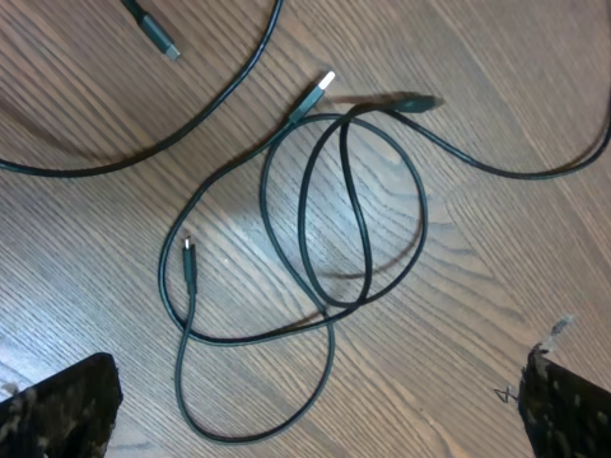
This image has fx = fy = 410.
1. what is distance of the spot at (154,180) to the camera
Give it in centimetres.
Along the camera's viewing axis, the spot at (154,180) is 27.5 cm out.
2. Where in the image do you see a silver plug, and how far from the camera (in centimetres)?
(318,88), 26.6 cm
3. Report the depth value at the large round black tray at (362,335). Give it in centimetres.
I can't tell, because I don't see any large round black tray.
